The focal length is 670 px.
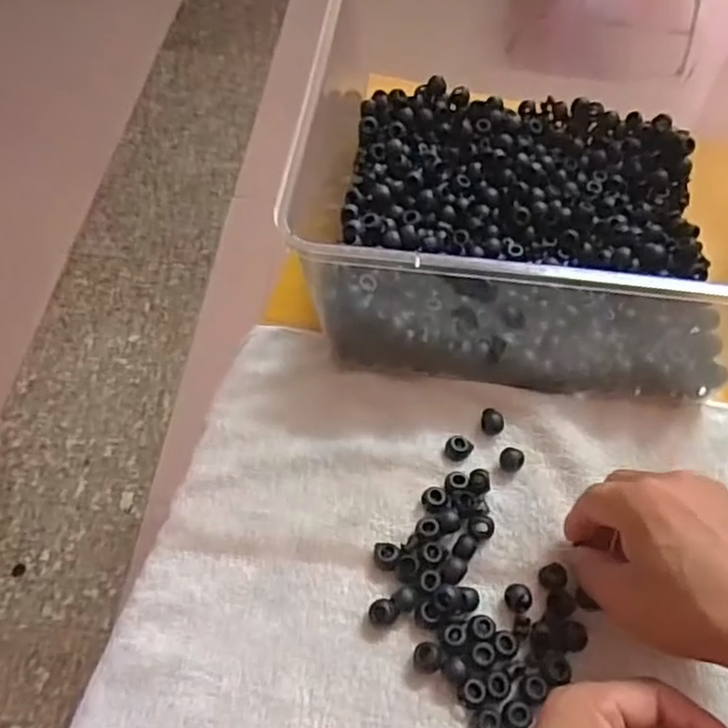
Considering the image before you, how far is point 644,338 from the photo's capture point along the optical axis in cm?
45.1

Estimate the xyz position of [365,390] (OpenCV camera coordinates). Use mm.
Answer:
(1, 18, 450)

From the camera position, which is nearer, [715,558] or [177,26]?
[715,558]

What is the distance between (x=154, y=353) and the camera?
106.6cm

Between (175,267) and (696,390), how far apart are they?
937mm

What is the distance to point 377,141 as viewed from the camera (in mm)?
531

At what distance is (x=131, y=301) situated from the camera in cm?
112.9

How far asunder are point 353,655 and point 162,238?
1.000 m

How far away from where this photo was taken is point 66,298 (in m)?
1.131

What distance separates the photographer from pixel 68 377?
3.435 feet

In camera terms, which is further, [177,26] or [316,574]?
[177,26]

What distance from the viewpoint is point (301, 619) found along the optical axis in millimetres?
369

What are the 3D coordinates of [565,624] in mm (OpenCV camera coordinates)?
(111, 143, 359)

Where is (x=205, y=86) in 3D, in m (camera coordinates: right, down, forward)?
(-0.335, -0.585, 1.473)

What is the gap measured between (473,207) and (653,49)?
122.3 centimetres

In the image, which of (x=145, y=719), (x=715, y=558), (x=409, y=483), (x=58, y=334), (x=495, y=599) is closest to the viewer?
(x=715, y=558)

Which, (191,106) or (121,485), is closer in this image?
(121,485)

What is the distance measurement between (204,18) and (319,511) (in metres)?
1.561

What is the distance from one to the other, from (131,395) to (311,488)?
69.4 cm

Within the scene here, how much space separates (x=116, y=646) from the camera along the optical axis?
1.176 ft

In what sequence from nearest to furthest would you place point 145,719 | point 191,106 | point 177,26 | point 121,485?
point 145,719, point 121,485, point 191,106, point 177,26

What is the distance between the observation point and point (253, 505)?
1.328 feet

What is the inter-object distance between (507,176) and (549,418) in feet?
0.674
